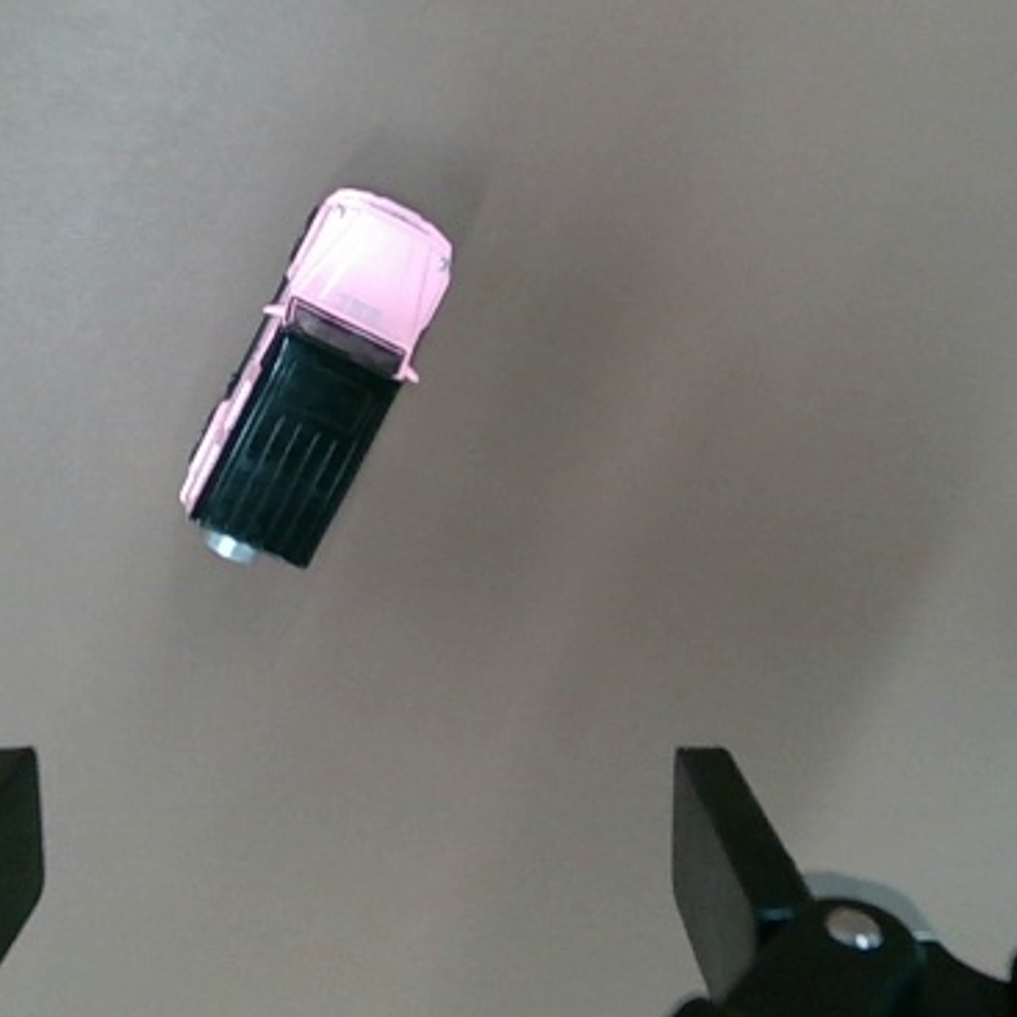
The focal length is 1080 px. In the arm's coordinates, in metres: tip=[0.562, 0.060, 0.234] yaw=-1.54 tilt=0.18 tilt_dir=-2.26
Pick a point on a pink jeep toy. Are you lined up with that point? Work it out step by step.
Pink jeep toy: pixel (292, 428)
Going straight down, the gripper lands at: (314, 436)
Error right in the picture ~ -0.007 m
Error up in the picture ~ 0.003 m
Picture right, in the arm's axes = (cos(yaw), sin(yaw)) = (cos(-1.54), sin(-1.54)) = (0.031, -1.000)
Picture up, in the arm's axes = (-sin(yaw), cos(yaw)) = (1.000, 0.031)
Move = error right * picture right + error up * picture up = -0.007 * (0.031, -1.000) + 0.003 * (1.000, 0.031) = (0.003, 0.007) m
Target = tip + move = (0.562, 0.060) + (0.003, 0.007) = (0.565, 0.067) m
Length of the move = sqrt(0.003**2 + 0.007**2) = 0.008 m
Lined up (within 0.02 m)? 0.008 < 0.02, so yes
